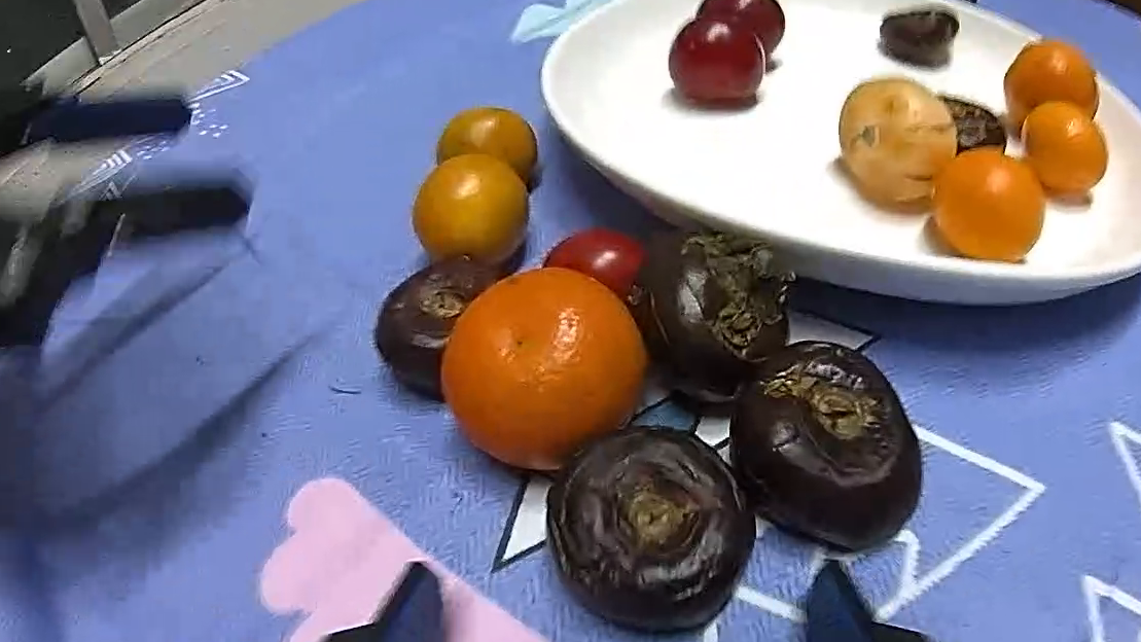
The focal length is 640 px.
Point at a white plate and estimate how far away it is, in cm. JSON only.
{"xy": [758, 173], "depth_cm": 20.7}
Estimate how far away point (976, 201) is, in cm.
15.3
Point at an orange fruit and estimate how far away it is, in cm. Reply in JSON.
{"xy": [547, 354], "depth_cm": 12.8}
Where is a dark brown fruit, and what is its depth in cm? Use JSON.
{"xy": [650, 526], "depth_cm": 11.8}
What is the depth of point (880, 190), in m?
0.185
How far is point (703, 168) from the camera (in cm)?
21.0
